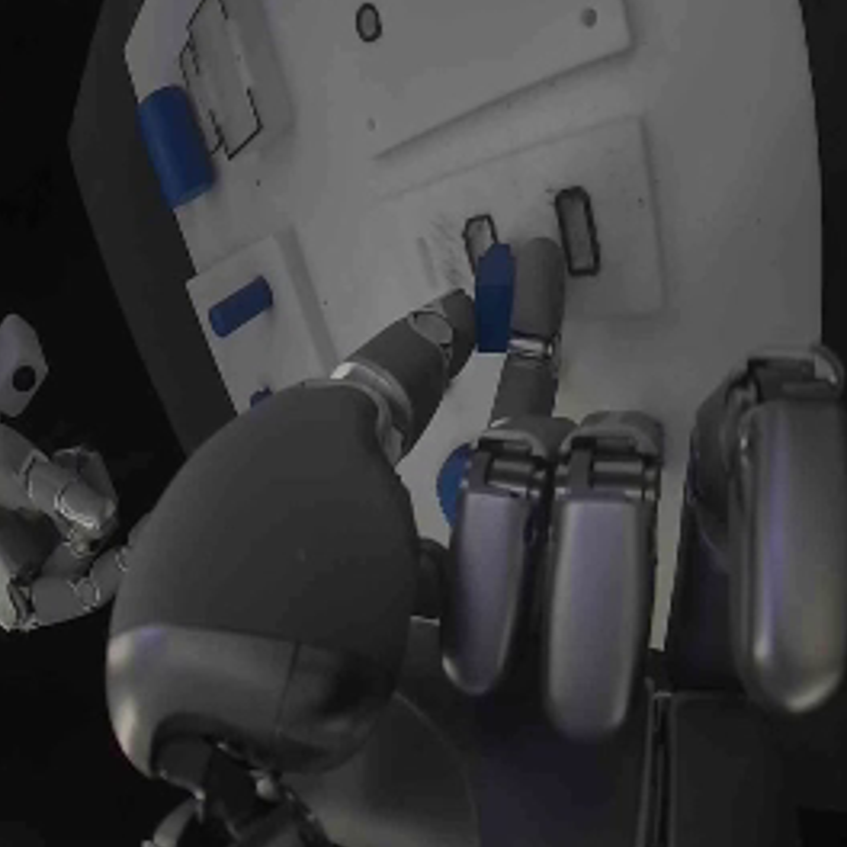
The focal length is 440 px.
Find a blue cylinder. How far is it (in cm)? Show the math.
Position in the image: (168, 123)
Edges: (157, 90), (192, 197)
Span in the image = sqrt((192 - 157)^2 + (197 - 90)^2) = 113 px
Actual span: about 6.0 cm
Distance = focal length * actual span / span in the image = 440 * 6.0 / 113 = 23.4 cm
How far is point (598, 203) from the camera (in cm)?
12.6
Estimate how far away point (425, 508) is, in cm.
25.9
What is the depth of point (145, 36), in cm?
24.3
